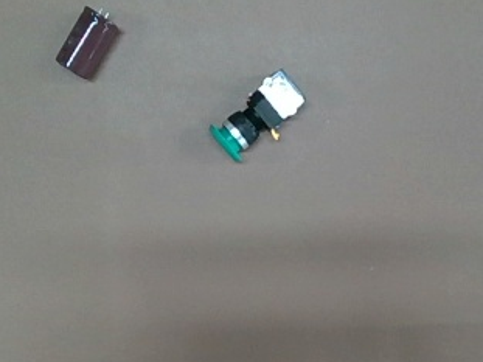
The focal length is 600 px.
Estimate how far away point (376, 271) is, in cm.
53.7
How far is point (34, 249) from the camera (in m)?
0.537
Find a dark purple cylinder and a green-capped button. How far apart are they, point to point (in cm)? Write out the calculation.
Dark purple cylinder: at (87, 41), depth ≈ 48.1 cm
Green-capped button: at (250, 120), depth ≈ 49.4 cm
Difference across the image ≈ 14.5 cm
Depth difference = 49.4 - 48.1 = 1.3 cm
Straight-line distance = sqrt(difference across the image^2 + depth difference^2) = sqrt(14.5^2 + 1.3^2) = 14.6 cm
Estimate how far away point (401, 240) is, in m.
0.532
